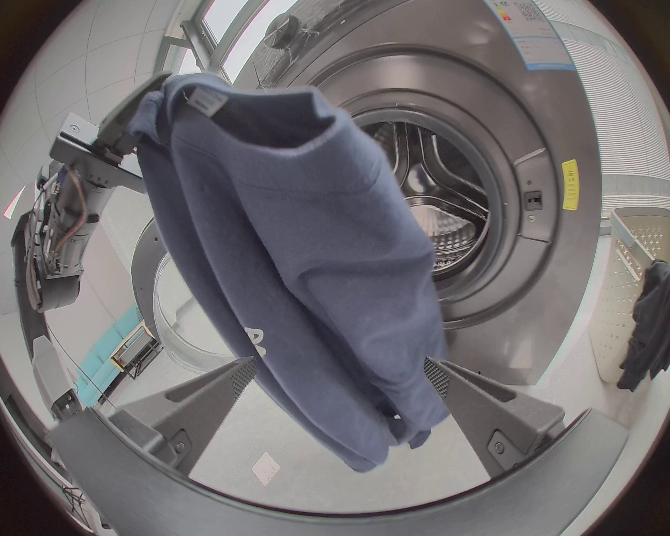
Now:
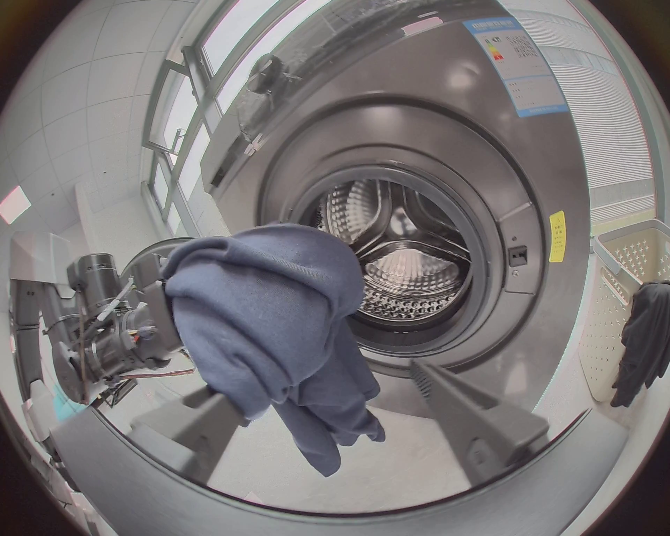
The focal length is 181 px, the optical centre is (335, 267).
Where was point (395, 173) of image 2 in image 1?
[413, 115]
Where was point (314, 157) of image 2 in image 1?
[335, 104]
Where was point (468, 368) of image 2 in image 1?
[484, 320]
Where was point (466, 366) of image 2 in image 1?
[482, 318]
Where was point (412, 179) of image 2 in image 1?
[430, 121]
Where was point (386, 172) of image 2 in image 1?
[405, 115]
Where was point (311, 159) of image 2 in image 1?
[331, 106]
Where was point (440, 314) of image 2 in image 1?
[457, 265]
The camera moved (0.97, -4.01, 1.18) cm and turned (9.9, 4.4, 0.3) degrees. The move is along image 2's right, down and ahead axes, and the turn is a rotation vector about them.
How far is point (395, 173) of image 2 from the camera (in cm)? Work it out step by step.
In image 1: (413, 115)
Lens distortion: too large to triangulate
Depth ≈ 17.9 cm
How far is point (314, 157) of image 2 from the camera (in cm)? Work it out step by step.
In image 1: (335, 104)
Lens distortion: too large to triangulate
Depth ≈ 22.0 cm
